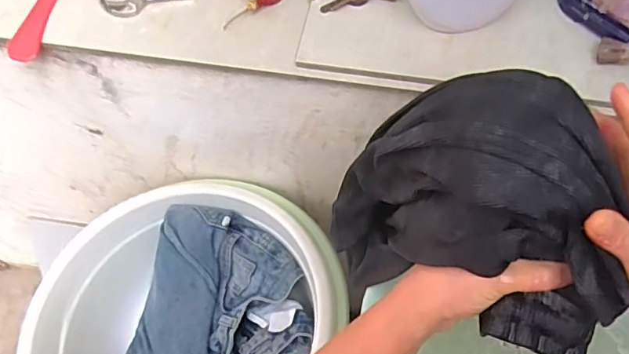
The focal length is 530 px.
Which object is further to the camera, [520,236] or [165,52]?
[165,52]

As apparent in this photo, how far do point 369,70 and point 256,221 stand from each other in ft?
1.120

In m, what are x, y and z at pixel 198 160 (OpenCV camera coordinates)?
(-0.163, -0.023, 0.800)

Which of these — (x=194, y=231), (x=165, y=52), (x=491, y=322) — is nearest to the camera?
(x=491, y=322)

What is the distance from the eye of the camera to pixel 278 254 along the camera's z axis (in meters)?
0.779

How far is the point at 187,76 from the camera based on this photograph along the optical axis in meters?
0.616

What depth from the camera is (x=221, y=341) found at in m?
0.777

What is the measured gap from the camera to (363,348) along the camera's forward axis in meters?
0.337

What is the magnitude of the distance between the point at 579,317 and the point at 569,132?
0.128 metres

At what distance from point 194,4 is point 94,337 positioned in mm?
499

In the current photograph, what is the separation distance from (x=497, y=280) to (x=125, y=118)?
55.7 centimetres

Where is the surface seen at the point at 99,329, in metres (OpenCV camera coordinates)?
(-0.303, 0.219, 0.815)

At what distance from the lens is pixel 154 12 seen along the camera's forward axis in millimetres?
613

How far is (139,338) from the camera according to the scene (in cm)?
85.1

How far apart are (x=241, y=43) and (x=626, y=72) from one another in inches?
15.70

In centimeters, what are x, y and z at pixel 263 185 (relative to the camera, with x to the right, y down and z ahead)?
(-7.2, 1.3, 81.1)

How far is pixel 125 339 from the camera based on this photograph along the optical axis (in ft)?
2.768

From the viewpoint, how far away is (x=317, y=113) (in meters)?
0.632

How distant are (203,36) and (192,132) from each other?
17.7cm

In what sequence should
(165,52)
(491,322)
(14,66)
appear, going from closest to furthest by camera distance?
(491,322), (165,52), (14,66)

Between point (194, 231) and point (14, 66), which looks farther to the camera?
point (194, 231)

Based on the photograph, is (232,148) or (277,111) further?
(232,148)

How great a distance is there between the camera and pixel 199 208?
2.599ft
